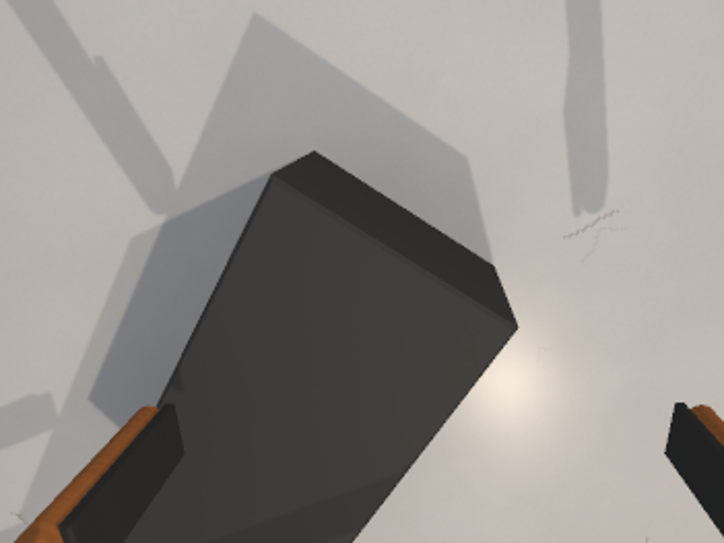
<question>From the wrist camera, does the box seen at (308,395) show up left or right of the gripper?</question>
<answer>Left, no doubt.</answer>
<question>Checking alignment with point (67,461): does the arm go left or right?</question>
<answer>For point (67,461), it's left.</answer>
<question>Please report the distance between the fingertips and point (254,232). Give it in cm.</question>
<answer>About 4 cm straight-line.</answer>
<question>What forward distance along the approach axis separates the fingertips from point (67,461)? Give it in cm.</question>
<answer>I'd say 5 cm.</answer>
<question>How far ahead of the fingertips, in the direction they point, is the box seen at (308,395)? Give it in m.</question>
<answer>0.01 m.</answer>
